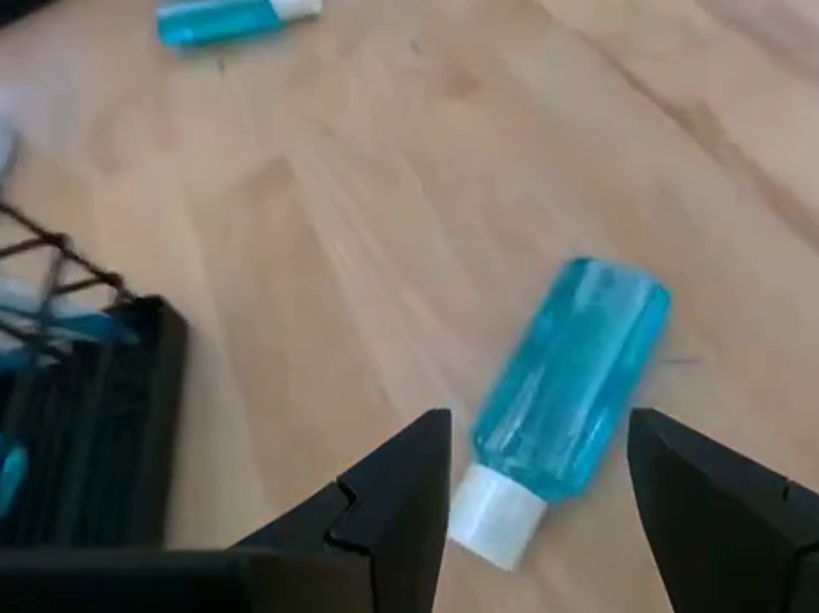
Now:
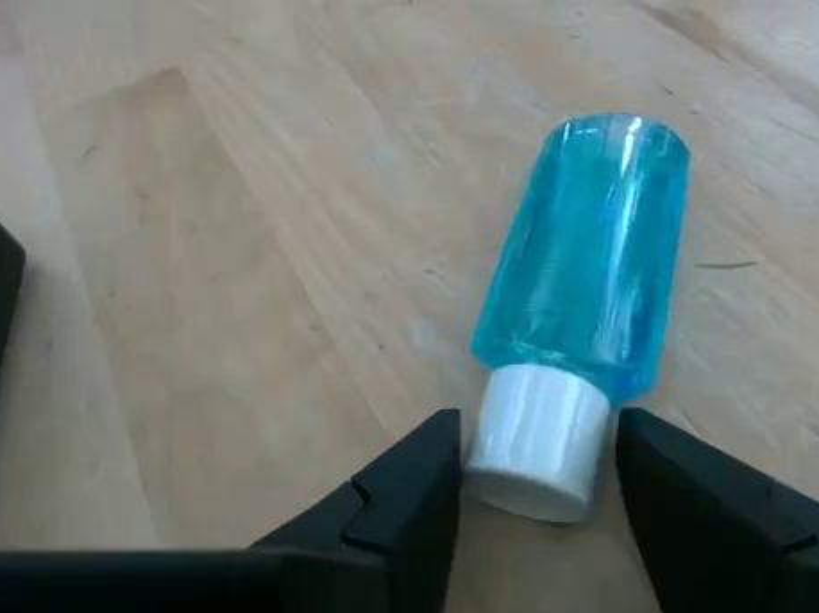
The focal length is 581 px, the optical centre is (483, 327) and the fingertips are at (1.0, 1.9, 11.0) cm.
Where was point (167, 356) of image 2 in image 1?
[282, 409]
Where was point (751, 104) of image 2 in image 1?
[734, 208]
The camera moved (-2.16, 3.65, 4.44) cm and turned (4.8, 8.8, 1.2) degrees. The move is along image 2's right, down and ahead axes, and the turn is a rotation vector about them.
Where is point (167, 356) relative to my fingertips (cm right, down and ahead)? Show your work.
Match in image 1: (282, 409)
Lens distortion: small
Corrected for the turn = (282, 409) rotated by (-4.8, -8.8, -1.2) degrees = (174, 473)
Disparity in y = 473 - 356 = 117 px
Pixels from centre = 473 - 327 = 146 px
Depth = (focal length * move down - pixels from centre * move ahead) / disparity = (581 * 3.65 - 146 * 4.44) / 117 = (2120.65 - 648.24) / 117 = 1472.41 / 117 = 12.6 cm
Right of the camera = (x - centre x) * depth / focal length = (167 - 483) * 12.6 / 581 = -6.9 cm
Down from the camera = (y - centre y) * depth / focal length = (356 - 327) * 12.6 / 581 = 0.6 cm
Offset = (right, down, depth) - fingertips = (-6.9, 0.6, 12.6) - (1.0, 1.9, 11.0) = (-7.9, -1.3, 1.6) cm
Between the fingers? no
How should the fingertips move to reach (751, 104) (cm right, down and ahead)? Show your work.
Match in image 1: (734, 208)
Lens distortion: small
Corrected for the turn = (734, 208) rotated by (-4.8, -8.8, -1.2) degrees = (630, 259)
Disparity in y = 259 - 104 = 155 px
Pixels from centre = 259 - 327 = -68 px
Depth = (focal length * move down - pixels from centre * move ahead) / disparity = (581 * 3.65 - (-68) * 4.44) / 155 = (2120.65 - (-301.92)) / 155 = 2422.57 / 155 = 15.6 cm
Right of the camera ≈ 7.3 cm
Down from the camera ≈ -6.1 cm
Offset = (right, down, depth) - fingertips = (7.3, -6.1, 15.6) - (1.0, 1.9, 11.0) = (6.3, -8.0, 4.6) cm
Between the fingers? no
